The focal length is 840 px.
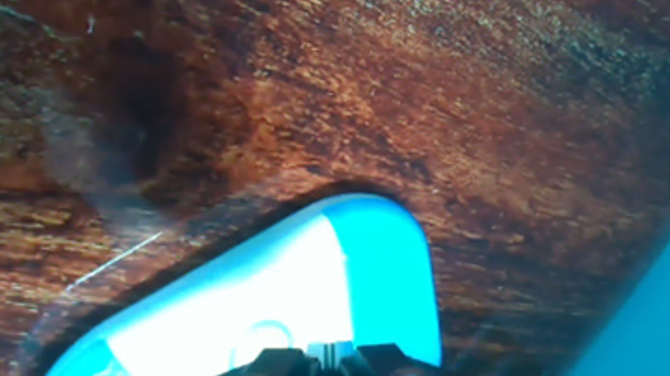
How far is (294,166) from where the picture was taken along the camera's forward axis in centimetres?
31.7

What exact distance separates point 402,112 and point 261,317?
0.317 ft

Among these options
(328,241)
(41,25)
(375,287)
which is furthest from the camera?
(375,287)

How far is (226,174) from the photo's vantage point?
30.0 centimetres

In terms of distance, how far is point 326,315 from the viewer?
0.32 metres

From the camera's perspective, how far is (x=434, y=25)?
0.32 metres

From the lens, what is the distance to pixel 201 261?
1.037ft

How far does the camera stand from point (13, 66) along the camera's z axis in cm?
23.7

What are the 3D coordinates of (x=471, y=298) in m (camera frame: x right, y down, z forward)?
(0.070, 0.056, 0.431)

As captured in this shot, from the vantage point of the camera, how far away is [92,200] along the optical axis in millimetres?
275

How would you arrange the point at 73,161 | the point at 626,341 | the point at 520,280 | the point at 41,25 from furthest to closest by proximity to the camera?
the point at 626,341 → the point at 520,280 → the point at 73,161 → the point at 41,25

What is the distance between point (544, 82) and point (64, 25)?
0.22m

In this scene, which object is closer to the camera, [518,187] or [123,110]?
[123,110]

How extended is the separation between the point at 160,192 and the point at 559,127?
0.20m

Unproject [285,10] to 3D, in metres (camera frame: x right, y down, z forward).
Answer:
(-0.016, -0.059, 0.276)

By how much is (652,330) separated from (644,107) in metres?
0.21

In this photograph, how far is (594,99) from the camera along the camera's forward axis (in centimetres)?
40.0

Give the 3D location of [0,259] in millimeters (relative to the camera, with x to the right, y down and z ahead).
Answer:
(-105, 22, 269)

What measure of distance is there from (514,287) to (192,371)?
208mm

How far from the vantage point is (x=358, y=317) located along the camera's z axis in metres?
0.33

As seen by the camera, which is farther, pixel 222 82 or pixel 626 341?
pixel 626 341

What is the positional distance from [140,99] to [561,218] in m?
0.25
